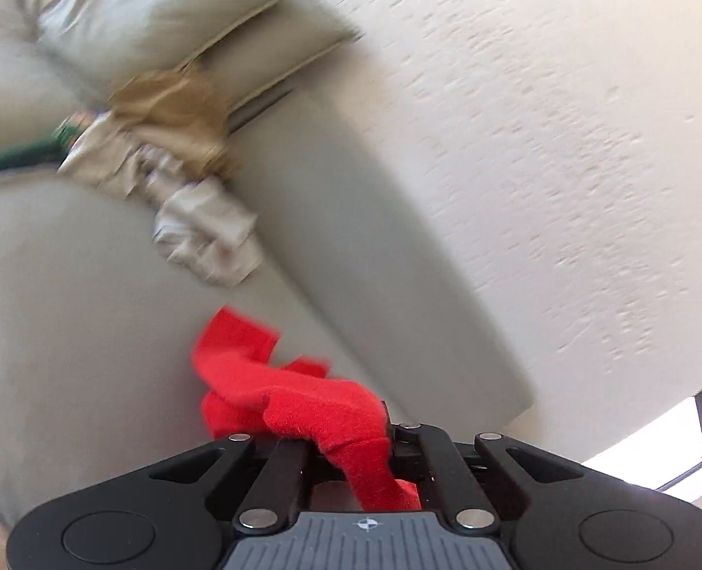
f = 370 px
Q: Which one is less deep in the scene, pixel [151, 367] or pixel [649, 108]?
A: pixel [151, 367]
Q: Need depth of the grey sofa located at [91, 321] from the camera. Measure in centimeters.
A: 32.2
Q: Which one is closer to the lens, pixel [86, 359] or pixel [220, 453], in this image?
A: pixel [220, 453]
Q: What's the distance to pixel [526, 521] from the camera position (centimeters)?
A: 5.1
